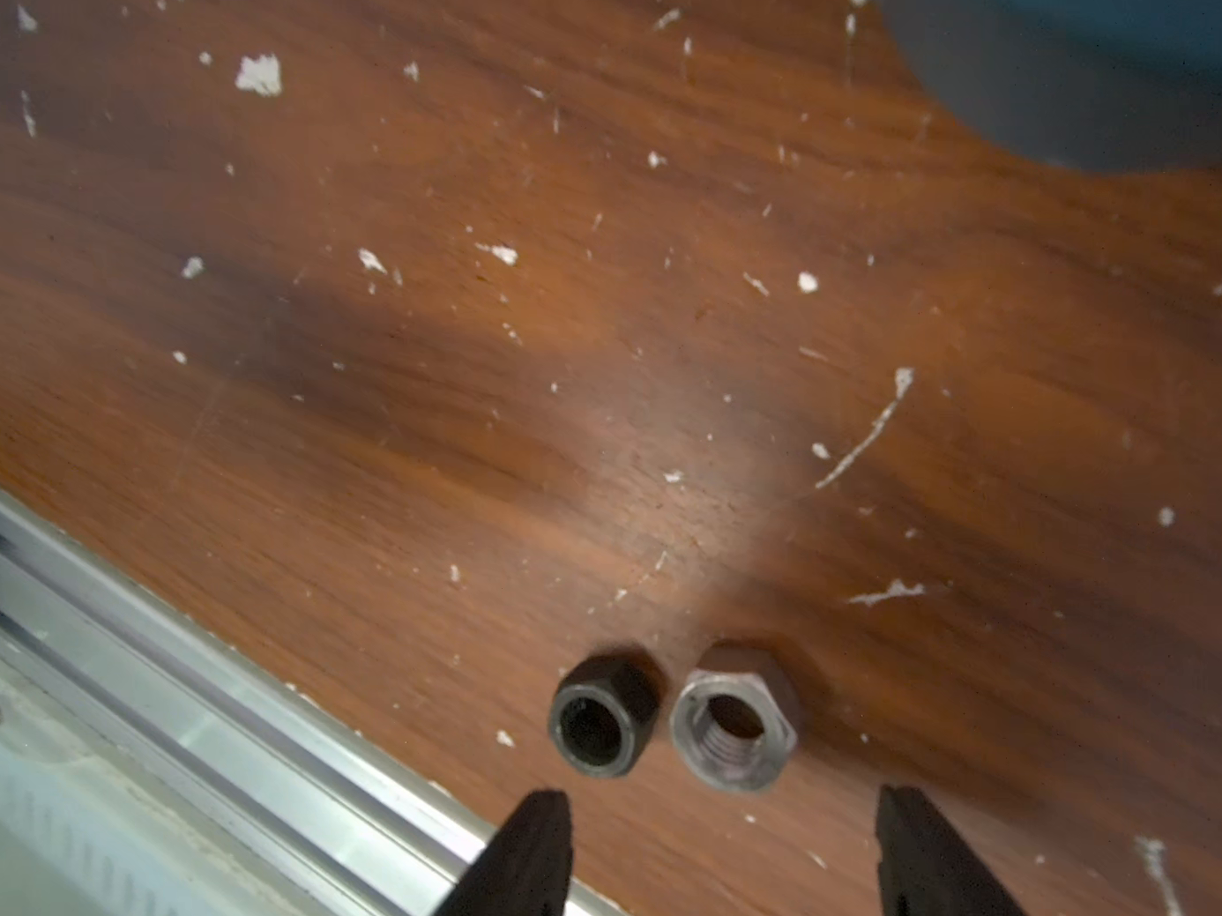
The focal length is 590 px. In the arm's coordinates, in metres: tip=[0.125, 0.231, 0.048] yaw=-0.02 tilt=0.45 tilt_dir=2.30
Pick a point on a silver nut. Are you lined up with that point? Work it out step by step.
Silver nut: pixel (730, 730)
Where the gripper would land: (765, 748)
Offset right in the image ~ -0.009 m
Offset up in the image ~ -0.001 m
Image right, in the arm's axes = (cos(yaw), sin(yaw)) = (cos(-0.02), sin(-0.02)) = (1.000, -0.020)
Image up, in the arm's axes = (-sin(yaw), cos(yaw)) = (0.020, 1.000)
Move = offset right * image right + offset up * image up = -0.009 * (1.000, -0.020) + (-0.001) * (0.020, 1.000) = (-0.009, -0.001) m
Goal = tip + move = (0.125, 0.231) + (-0.009, -0.001) = (0.116, 0.230) m
Length of the move = sqrt((-0.009)**2 + (-0.001)**2) = 0.009 m
Lined up (within 0.02 m)? 0.009 < 0.02, so yes
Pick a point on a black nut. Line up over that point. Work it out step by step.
Black nut: pixel (603, 726)
Where the gripper would land: (765, 748)
Offset right in the image ~ -0.038 m
Offset up in the image ~ -0.004 m
Image right, in the arm's axes = (cos(yaw), sin(yaw)) = (cos(-0.02), sin(-0.02)) = (1.000, -0.020)
Image up, in the arm's axes = (-sin(yaw), cos(yaw)) = (0.020, 1.000)
Move = offset right * image right + offset up * image up = -0.038 * (1.000, -0.020) + (-0.004) * (0.020, 1.000) = (-0.038, -0.003) m
Goal = tip + move = (0.125, 0.231) + (-0.038, -0.003) = (0.087, 0.228) m
Length of the move = sqrt((-0.038)**2 + (-0.003)**2) = 0.038 m
Lined up before moving (within 0.02 m)? 0.038 >= 0.02, so no
